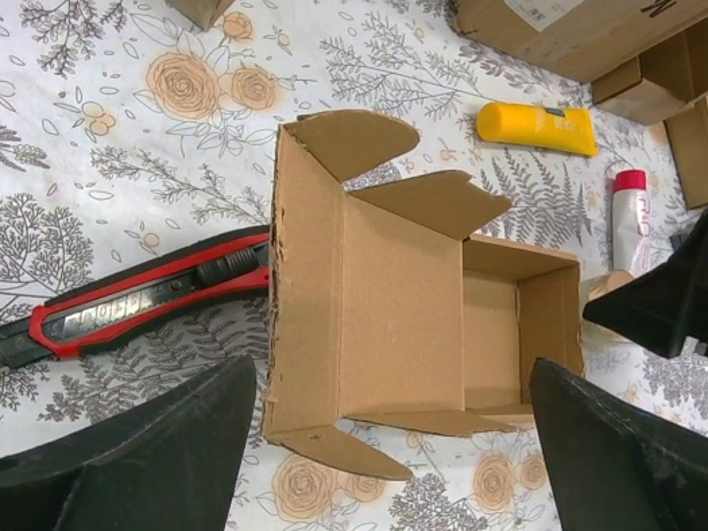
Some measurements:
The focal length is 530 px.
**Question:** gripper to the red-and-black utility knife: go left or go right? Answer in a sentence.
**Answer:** Aligning the TCP with the red-and-black utility knife requires a shift to the left.

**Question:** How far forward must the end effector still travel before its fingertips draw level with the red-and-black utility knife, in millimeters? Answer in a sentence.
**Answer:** Projected onto the approach axis, the distance from the fingertips to the red-and-black utility knife comes to 72mm.

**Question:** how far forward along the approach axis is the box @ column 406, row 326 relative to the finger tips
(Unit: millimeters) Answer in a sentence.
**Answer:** Ignoring sideways offset, the box @ column 406, row 326 is ahead of the fingertips along the gripper's pointing direction by 79mm.

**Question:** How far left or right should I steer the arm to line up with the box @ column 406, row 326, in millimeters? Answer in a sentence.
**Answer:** In the left-right direction, the box @ column 406, row 326 is displaced from the claw by 5mm right.

